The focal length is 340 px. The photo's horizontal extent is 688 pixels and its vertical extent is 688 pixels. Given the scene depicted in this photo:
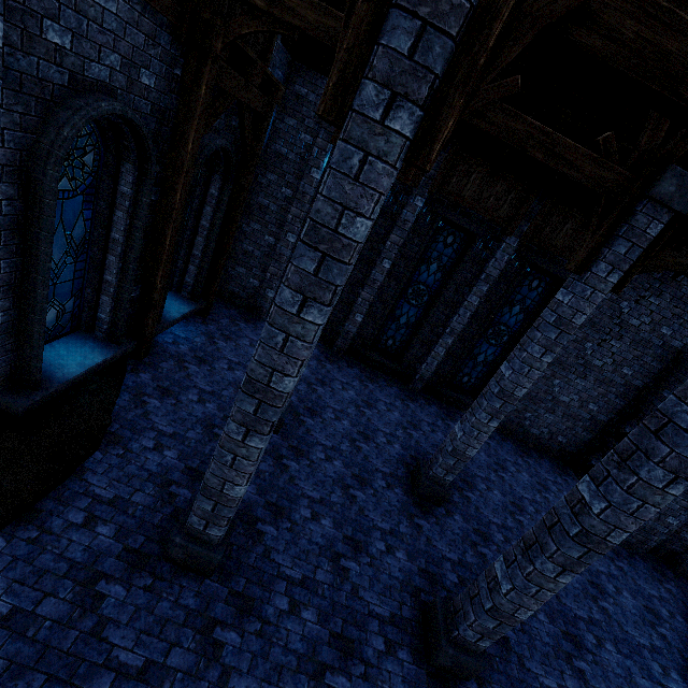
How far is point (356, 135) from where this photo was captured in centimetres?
252

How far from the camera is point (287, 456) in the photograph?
7.08m

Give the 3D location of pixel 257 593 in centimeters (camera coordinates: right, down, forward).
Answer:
(-119, 345, 475)

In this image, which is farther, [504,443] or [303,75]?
[504,443]

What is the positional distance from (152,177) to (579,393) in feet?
43.4

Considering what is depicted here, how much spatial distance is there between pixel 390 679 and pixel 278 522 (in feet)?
8.36

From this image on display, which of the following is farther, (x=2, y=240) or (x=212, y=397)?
(x=212, y=397)

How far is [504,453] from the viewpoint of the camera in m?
11.3

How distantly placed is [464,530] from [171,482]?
6.06 metres

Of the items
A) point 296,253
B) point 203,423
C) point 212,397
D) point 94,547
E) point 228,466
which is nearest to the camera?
point 296,253

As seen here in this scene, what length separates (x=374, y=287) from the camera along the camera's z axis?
427 inches

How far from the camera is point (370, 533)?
20.9 ft

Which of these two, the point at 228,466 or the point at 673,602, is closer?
the point at 228,466

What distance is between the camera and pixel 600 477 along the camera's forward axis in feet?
12.5

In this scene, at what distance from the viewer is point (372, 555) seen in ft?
19.7

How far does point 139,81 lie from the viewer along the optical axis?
4711mm

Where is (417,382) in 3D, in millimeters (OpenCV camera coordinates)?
(2562, 1328, 11969)

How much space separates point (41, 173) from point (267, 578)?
19.2 ft

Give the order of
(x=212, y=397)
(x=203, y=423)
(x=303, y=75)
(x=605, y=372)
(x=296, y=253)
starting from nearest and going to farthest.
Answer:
(x=296, y=253) → (x=203, y=423) → (x=212, y=397) → (x=303, y=75) → (x=605, y=372)

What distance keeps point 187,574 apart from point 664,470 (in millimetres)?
5659

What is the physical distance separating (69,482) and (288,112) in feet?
31.7

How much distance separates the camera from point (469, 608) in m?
4.74

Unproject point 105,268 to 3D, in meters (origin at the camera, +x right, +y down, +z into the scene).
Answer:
(-4.13, -1.32, 5.97)
